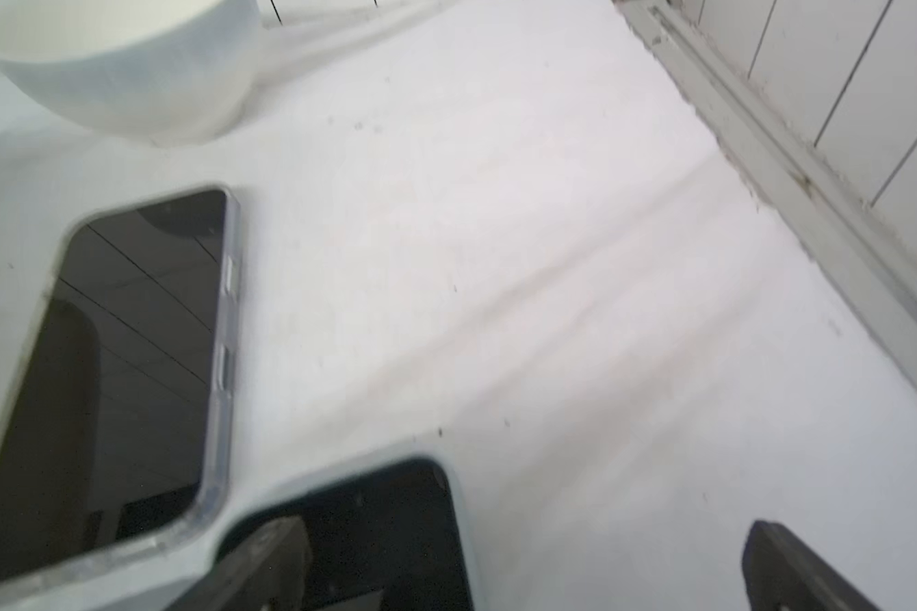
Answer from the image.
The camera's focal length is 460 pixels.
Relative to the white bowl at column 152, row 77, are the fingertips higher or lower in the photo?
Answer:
lower
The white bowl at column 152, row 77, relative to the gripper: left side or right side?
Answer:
left
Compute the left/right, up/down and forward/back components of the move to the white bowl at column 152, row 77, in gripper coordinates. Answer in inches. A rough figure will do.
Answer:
left by 7 inches, up by 3 inches, forward by 7 inches
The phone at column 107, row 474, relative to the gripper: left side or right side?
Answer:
left
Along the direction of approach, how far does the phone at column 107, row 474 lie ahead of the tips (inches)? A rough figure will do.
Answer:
2 inches
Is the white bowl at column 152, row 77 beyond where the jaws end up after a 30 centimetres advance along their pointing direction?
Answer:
no
